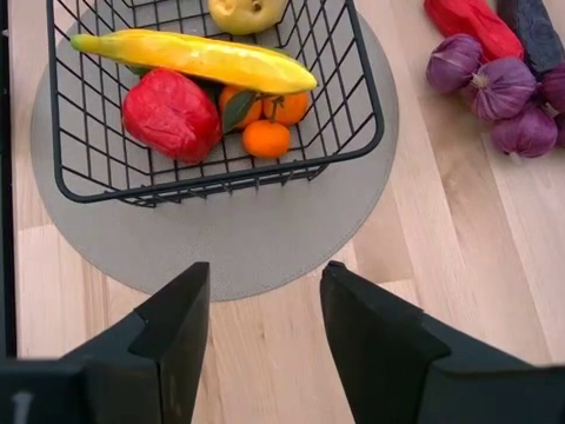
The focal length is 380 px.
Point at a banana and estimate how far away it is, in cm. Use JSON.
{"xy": [250, 66], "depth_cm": 30.4}
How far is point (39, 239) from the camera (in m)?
0.385
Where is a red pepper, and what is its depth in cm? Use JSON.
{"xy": [171, 118], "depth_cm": 32.0}
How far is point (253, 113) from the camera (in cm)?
35.6
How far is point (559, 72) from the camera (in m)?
0.307
